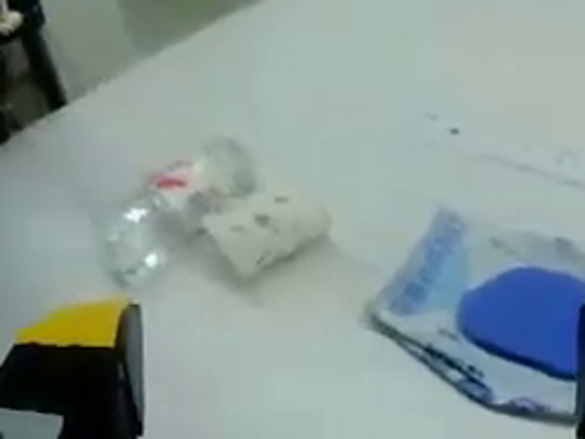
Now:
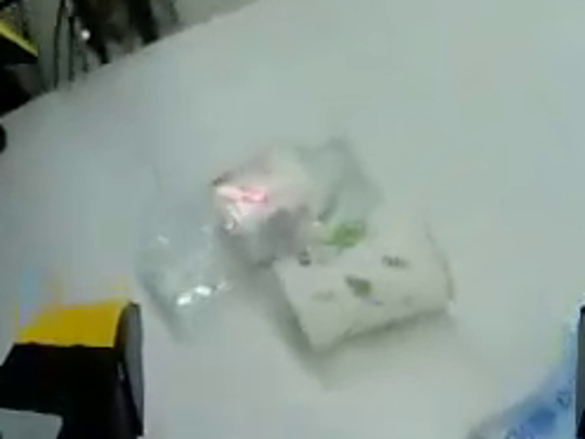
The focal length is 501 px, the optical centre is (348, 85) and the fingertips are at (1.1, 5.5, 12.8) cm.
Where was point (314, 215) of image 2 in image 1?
[225, 195]
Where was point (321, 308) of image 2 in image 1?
[239, 237]
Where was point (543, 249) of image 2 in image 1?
[396, 189]
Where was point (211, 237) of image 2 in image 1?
[151, 225]
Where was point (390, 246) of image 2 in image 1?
[279, 192]
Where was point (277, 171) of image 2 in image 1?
[195, 162]
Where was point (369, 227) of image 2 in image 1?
[261, 183]
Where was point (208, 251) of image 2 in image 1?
[152, 235]
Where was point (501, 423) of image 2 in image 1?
[383, 298]
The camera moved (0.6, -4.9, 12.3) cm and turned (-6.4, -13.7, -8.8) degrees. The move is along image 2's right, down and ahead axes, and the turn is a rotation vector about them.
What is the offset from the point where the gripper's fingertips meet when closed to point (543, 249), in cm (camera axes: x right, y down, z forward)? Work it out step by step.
Match in image 1: (396, 189)
Lens distortion: too large to triangulate
Depth ≈ 29.6 cm
Right of the camera ≈ 12.7 cm
Down from the camera ≈ 10.6 cm
From the fingertips = (right, down, depth) − fingertips = (12.7, 10.6, 29.6) − (1.1, 5.5, 12.8) = (11.6, 5.1, 16.8) cm
Between the fingers? no
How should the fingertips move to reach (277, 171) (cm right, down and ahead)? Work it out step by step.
Match in image 1: (195, 162)
Lens distortion: small
Without the rotation = (195, 162) rotated by (6.4, 13.7, 8.8) degrees = (315, 89)
Parallax in y = 89 − 171 = -82 px
Pixels from centre = 89 − 85 = 4 px
Depth = (focal length × move down − pixels from centre × move ahead) ÷ parallax = (501 × (-4.9) − 4 × 12.3) ÷ (-82) = (-2454.9 − 49.2) ÷ (-82) = -2504.1 ÷ (-82) = 30.5 cm
Right of the camera = (x − centre x) × depth ÷ focal length = (277 − 348) × 30.5 ÷ 501 = -4.3 cm
Down from the camera = (y − centre y) × depth ÷ focal length = (171 − 85) × 30.5 ÷ 501 = 5.2 cm
From the fingertips = (right, down, depth) − fingertips = (-4.3, 5.2, 30.5) − (1.1, 5.5, 12.8) = (-5.4, -0.3, 17.7) cm
Between the fingers? no
